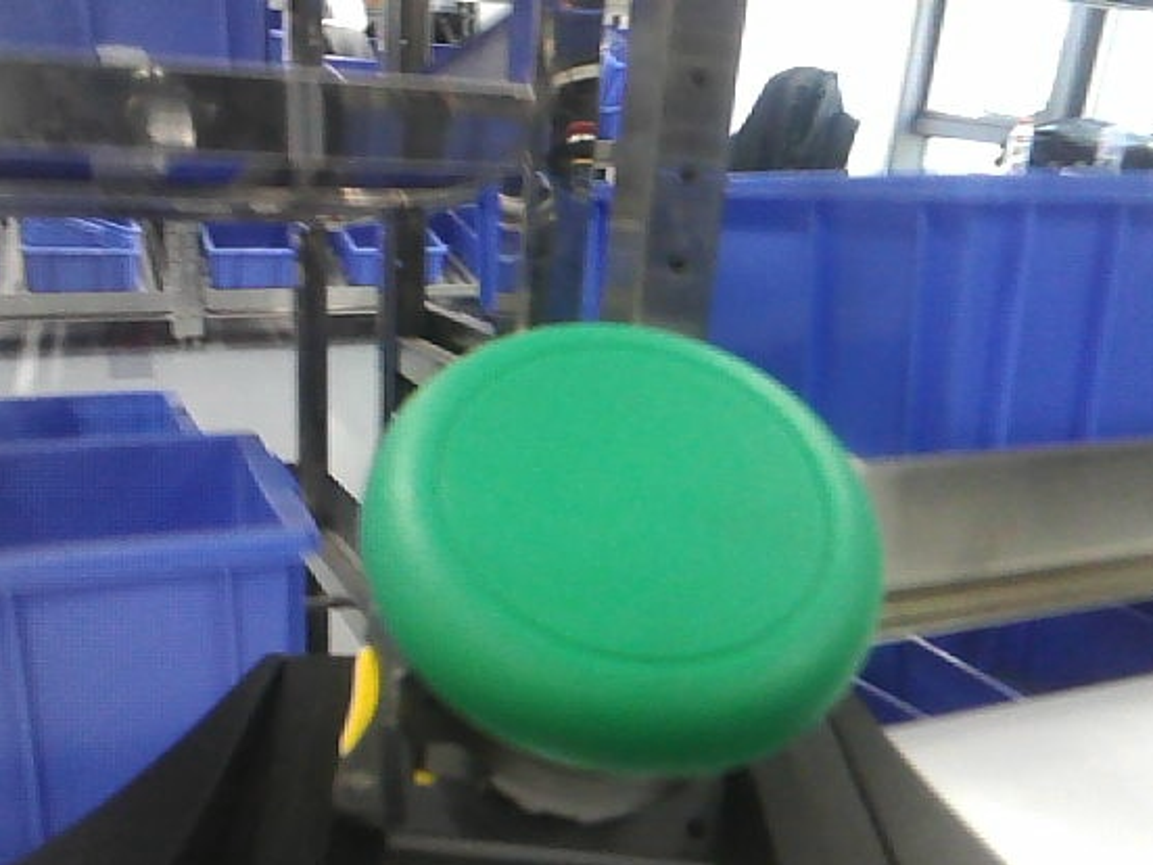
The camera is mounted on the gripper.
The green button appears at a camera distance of 0.077 m.
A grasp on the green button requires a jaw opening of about 0.040 m.
